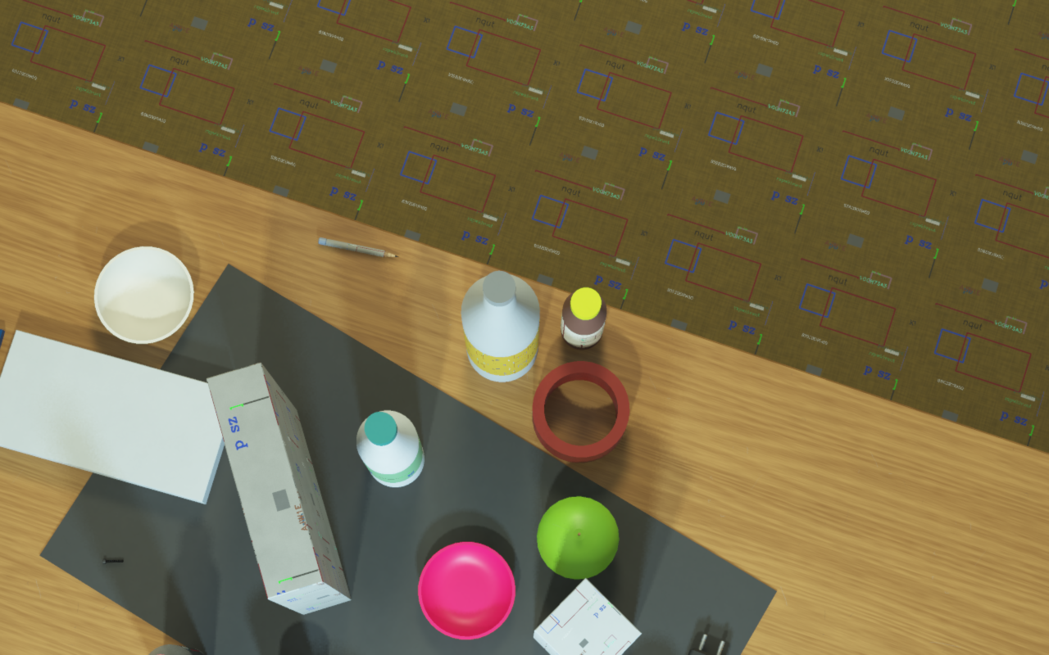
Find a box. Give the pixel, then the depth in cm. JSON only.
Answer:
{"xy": [586, 625], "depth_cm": 185.2}

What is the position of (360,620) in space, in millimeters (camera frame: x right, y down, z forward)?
(-169, 301, 2039)

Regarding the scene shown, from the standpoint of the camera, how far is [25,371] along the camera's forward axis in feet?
6.764

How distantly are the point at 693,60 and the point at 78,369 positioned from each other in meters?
1.321

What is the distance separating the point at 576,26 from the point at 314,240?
3.531 feet

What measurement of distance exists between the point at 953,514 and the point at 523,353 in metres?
0.489

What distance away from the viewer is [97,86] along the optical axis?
305.9 centimetres

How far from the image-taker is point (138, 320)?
6.874 feet

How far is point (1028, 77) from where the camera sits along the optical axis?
10.051 feet

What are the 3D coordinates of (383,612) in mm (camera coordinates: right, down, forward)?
(-144, 293, 2041)

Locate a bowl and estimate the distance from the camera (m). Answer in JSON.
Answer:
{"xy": [466, 590], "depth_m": 2.041}

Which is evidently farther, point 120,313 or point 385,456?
point 120,313

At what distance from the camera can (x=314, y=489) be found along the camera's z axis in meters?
1.987

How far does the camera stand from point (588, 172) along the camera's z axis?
9.954 feet

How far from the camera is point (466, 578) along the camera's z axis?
6.704ft

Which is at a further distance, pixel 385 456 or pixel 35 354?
pixel 35 354

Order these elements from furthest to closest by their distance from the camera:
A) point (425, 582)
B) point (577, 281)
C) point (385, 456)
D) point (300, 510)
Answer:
point (577, 281) > point (425, 582) > point (385, 456) > point (300, 510)

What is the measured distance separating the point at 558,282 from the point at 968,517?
1060mm

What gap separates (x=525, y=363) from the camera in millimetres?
2031
